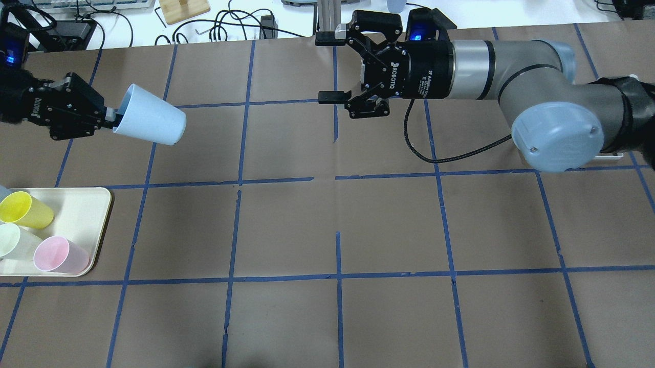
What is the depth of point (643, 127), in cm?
36.8
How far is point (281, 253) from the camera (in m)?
0.81
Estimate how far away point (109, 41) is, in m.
1.23
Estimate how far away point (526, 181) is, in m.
0.86
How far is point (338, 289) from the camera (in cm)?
77.2
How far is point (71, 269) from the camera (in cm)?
79.7
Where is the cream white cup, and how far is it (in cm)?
(16, 242), 77.7 cm
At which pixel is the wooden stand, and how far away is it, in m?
(173, 11), 1.260 m
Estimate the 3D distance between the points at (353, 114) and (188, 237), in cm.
53.6
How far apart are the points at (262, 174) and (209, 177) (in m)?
0.14
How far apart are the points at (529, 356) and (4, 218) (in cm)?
116.4
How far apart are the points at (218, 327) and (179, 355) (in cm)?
9.3
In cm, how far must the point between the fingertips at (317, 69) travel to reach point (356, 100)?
6.9
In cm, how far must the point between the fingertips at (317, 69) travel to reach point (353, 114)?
8.5
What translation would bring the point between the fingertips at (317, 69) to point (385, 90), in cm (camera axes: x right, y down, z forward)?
9.3, 2.5, 1.0
